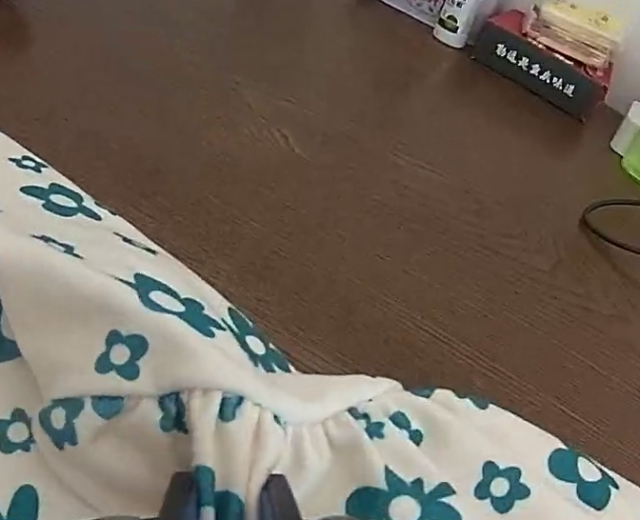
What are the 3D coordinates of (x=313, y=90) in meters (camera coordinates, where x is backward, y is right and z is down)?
(-0.409, -0.002, -0.098)

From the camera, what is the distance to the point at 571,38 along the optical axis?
1.789ft

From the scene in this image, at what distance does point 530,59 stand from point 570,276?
10.00 inches

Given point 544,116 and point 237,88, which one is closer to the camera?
point 237,88

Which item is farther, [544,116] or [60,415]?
[544,116]

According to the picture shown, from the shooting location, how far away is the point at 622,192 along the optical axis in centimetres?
45.9

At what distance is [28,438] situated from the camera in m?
0.172

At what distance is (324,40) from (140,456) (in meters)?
0.385

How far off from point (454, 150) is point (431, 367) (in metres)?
0.186

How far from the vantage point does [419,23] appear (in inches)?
22.91

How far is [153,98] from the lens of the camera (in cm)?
34.5

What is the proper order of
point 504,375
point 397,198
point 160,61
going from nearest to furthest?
1. point 504,375
2. point 397,198
3. point 160,61

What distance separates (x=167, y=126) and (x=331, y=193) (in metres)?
0.084

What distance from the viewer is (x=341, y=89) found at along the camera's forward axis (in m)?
0.423

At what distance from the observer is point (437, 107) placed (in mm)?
451

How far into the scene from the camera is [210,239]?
27.5 centimetres

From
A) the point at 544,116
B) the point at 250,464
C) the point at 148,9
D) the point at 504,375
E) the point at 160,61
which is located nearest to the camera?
the point at 250,464

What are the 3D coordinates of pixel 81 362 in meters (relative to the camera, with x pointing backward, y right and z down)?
(-0.160, -0.056, 0.024)

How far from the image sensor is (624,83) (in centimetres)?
59.6

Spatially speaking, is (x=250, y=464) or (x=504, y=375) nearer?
(x=250, y=464)

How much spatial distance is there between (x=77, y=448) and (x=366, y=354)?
0.412 feet

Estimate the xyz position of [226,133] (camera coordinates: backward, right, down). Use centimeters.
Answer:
(-33.9, -4.4, -6.1)

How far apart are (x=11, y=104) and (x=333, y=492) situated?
246mm
